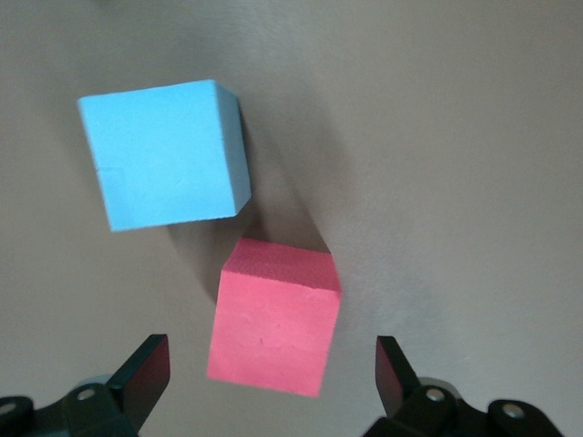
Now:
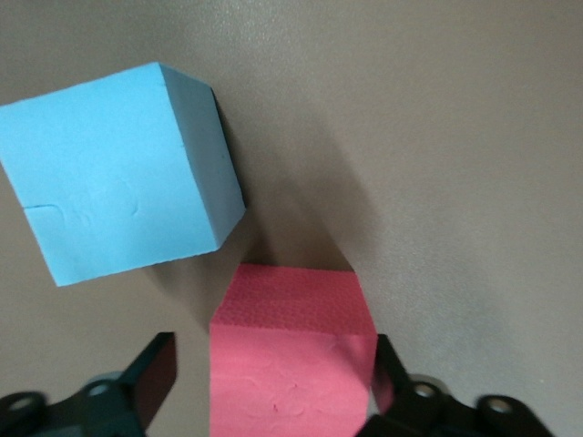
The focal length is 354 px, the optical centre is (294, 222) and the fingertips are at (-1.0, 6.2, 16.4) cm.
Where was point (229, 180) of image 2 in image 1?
[243, 169]
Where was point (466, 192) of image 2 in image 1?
[423, 200]
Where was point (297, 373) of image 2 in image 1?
[281, 315]
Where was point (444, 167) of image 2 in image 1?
[408, 179]
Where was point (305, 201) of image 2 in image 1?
[298, 194]
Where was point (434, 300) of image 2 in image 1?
[390, 284]
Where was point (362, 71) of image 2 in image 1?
[353, 99]
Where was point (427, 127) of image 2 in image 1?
[398, 147]
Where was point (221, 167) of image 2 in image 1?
[240, 158]
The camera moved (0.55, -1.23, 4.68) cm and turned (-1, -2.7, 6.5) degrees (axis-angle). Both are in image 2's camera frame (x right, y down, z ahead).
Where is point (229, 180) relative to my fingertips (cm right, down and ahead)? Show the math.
Match in image 1: (243, 169)
Lens distortion: small
Corrected for the turn = (243, 169) rotated by (1, 2.7, -6.5) degrees = (254, 168)
Disparity in x = 254 − 229 = 25 px
Pixels from centre = 254 − 294 = -40 px
Depth = (focal length × move right − pixels from centre × move ahead) ÷ disparity = (354 × 0.55 − (-40) × 4.68) ÷ 25 = (194.7 − (-187.2)) ÷ 25 = 381.9 ÷ 25 = 15.3 cm
Right of the camera = (x − centre x) × depth ÷ focal length = (229 − 294) × 15.3 ÷ 354 = -2.8 cm
Down from the camera = (y − centre y) × depth ÷ focal length = (180 − 222) × 15.3 ÷ 354 = -1.8 cm
Offset = (right, down, depth) − fingertips = (-2.8, -1.8, 15.3) − (-1.0, 6.2, 16.4) = (-1.8, -8.0, -1.1) cm
Between the fingers? no
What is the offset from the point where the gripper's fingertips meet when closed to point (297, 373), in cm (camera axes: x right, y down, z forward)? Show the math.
Match in image 1: (281, 315)
Lens distortion: small
Corrected for the turn = (281, 315) rotated by (1, 2.7, -6.5) degrees = (308, 308)
Disparity in y = 308 − 373 = -65 px
Pixels from centre = 308 − 222 = 86 px
Depth = (focal length × move down − pixels from centre × move ahead) ÷ disparity = (354 × (-1.23) − 86 × 4.68) ÷ (-65) = (-435.42 − 402.48) ÷ (-65) = -837.9 ÷ (-65) = 12.9 cm
Right of the camera = (x − centre x) × depth ÷ focal length = (297 − 294) × 12.9 ÷ 354 = 0.1 cm
Down from the camera = (y − centre y) × depth ÷ focal length = (373 − 222) × 12.9 ÷ 354 = 5.5 cm
Offset = (right, down, depth) − fingertips = (0.1, 5.5, 12.9) − (-1.0, 6.2, 16.4) = (1.1, -0.7, -3.5) cm
Between the fingers? maybe
